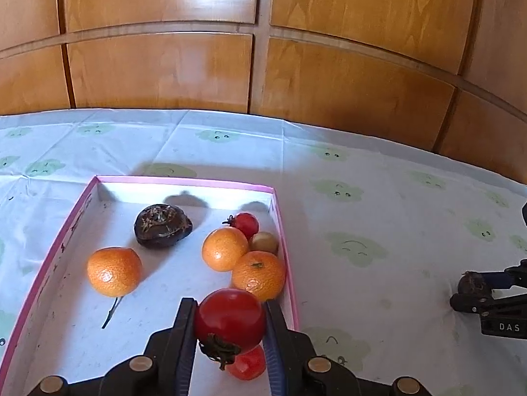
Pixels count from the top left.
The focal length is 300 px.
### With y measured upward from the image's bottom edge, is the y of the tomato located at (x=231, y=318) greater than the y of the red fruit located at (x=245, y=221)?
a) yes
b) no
b) no

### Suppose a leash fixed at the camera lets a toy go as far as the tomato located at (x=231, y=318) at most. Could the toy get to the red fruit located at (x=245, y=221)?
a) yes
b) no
b) no

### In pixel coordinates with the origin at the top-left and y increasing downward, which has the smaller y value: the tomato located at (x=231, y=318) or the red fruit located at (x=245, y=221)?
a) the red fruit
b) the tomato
a) the red fruit

